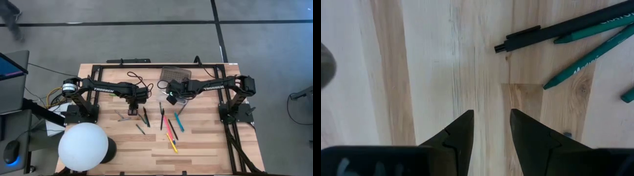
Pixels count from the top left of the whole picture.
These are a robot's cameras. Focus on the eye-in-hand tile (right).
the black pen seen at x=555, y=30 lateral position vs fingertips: Right 5.4cm.
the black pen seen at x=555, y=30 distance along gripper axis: 4.3cm.
